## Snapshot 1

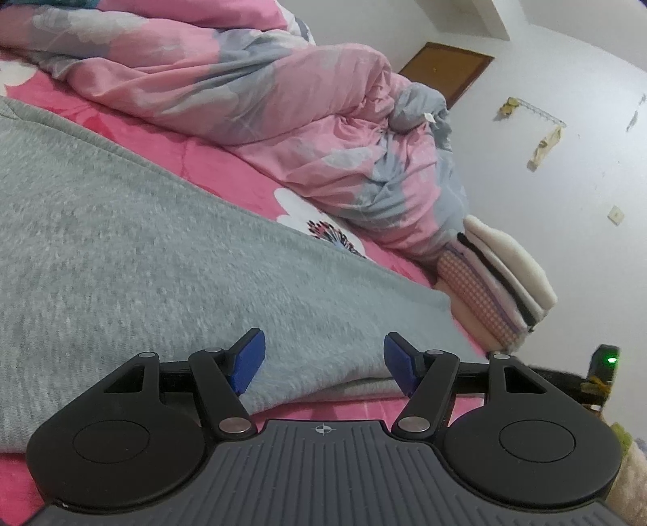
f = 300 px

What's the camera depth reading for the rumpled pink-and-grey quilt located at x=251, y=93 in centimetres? 35.9 centimeters
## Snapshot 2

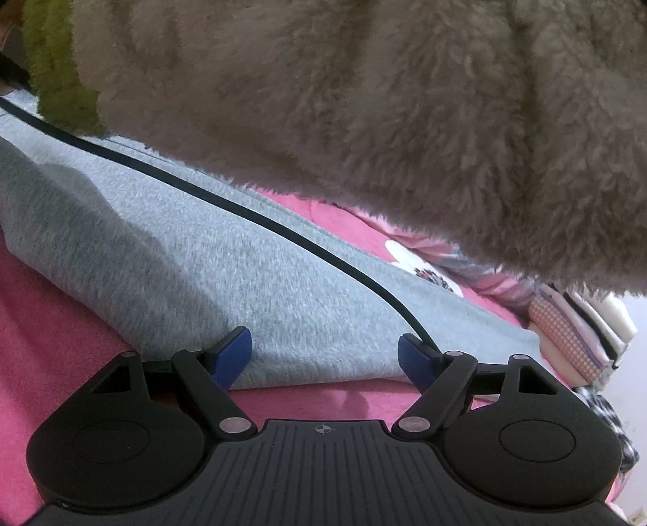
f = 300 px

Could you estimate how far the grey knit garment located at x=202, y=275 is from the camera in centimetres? 16.4 centimeters
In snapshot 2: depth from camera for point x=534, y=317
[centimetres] 65.1 centimeters
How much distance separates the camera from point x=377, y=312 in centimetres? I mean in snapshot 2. 25.7 centimeters
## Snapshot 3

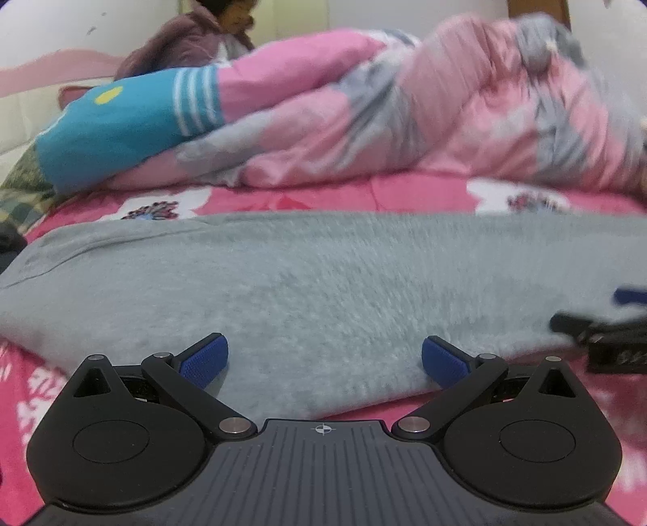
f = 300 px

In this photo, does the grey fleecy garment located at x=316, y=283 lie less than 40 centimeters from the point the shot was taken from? yes
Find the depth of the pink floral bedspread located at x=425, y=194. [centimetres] 40.6 centimeters
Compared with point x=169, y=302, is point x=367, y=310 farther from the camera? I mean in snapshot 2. yes
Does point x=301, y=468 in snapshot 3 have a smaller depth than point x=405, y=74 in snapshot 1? yes
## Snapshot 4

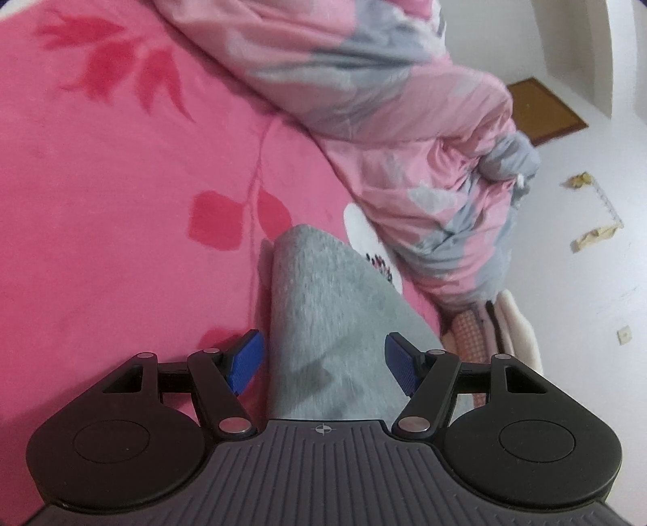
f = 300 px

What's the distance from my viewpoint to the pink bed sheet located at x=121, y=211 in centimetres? 11.7 centimeters
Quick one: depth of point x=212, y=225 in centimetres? 17.3 centimeters
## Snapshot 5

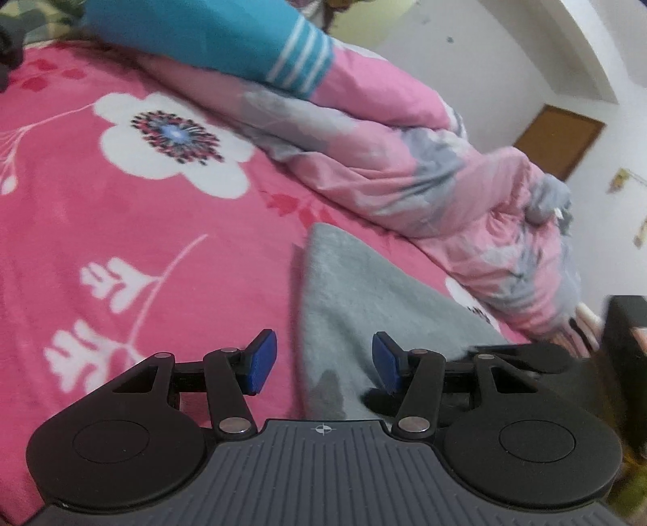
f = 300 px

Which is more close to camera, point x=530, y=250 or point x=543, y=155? point x=530, y=250
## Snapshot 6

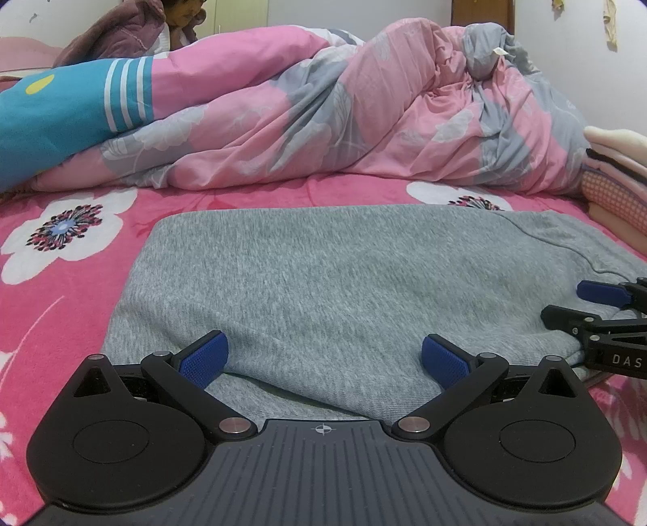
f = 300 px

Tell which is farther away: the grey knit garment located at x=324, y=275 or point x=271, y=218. point x=271, y=218
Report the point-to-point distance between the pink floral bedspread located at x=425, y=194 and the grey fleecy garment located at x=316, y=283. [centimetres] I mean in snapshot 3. 26.6 centimeters
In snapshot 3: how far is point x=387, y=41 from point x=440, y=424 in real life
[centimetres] 72.7 centimeters
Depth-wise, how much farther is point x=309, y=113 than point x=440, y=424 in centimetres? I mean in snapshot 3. 36.7 centimeters
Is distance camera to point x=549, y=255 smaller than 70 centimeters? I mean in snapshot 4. no
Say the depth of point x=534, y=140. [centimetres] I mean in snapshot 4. 171.1 centimeters
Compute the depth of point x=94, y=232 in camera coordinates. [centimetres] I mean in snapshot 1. 12.6 centimeters
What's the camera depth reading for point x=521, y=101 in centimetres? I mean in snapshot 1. 152.5 centimeters
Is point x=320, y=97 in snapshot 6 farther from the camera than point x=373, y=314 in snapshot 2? yes
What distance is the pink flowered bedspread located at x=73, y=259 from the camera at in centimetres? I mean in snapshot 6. 23.7 centimeters
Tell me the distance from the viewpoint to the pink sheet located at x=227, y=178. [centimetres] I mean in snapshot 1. 36.3 centimeters
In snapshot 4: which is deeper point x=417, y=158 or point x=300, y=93 point x=417, y=158
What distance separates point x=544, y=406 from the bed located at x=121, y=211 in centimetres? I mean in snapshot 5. 24.6 centimeters
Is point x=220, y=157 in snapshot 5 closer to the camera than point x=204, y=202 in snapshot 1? no
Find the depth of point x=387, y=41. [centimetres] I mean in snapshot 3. 53.1 centimeters
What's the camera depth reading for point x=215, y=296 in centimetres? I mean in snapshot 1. 16.8 centimeters
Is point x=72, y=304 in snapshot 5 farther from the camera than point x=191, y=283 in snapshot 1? no
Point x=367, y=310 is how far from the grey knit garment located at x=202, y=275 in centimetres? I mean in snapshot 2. 13.7 centimeters
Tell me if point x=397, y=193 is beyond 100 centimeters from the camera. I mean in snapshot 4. no
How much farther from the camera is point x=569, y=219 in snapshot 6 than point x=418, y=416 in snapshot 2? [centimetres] 21.7 centimeters
